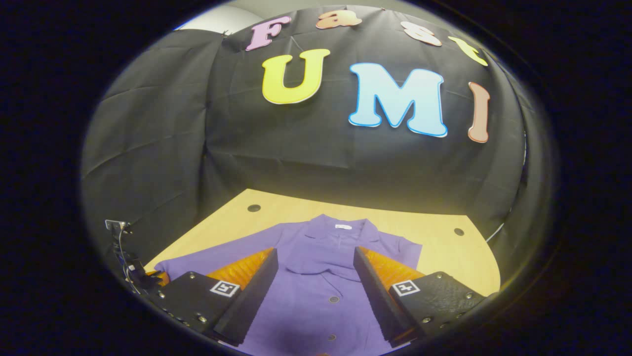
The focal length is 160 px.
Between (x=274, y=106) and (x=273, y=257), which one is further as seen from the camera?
(x=274, y=106)

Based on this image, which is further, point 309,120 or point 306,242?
point 309,120

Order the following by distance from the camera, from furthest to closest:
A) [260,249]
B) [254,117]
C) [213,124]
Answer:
1. [213,124]
2. [254,117]
3. [260,249]

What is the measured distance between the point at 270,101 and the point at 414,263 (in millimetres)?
801

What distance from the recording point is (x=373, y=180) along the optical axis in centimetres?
55.8

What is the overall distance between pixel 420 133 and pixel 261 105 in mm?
644

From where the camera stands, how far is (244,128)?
0.67 m

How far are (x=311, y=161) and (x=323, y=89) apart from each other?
32.1cm

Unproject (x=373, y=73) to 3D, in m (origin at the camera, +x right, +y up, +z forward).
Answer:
(0.199, 0.431, 0.409)

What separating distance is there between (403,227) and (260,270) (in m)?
0.53

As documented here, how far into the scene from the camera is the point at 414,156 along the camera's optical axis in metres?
0.48

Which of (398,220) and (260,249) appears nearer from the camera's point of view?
(260,249)

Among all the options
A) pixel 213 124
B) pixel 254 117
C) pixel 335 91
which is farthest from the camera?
pixel 213 124

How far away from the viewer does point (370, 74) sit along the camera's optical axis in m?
0.41

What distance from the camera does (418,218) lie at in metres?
0.52

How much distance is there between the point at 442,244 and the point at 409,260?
0.558 ft

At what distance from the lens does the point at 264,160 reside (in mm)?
683

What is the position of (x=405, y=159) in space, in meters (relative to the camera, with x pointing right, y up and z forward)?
(0.311, 0.091, 0.493)

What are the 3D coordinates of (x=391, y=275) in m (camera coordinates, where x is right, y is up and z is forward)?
(0.051, -0.073, 0.083)

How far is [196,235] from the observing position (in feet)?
1.28

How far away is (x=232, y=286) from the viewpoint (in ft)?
0.20

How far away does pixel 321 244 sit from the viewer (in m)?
0.41

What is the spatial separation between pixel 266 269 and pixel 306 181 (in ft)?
1.81
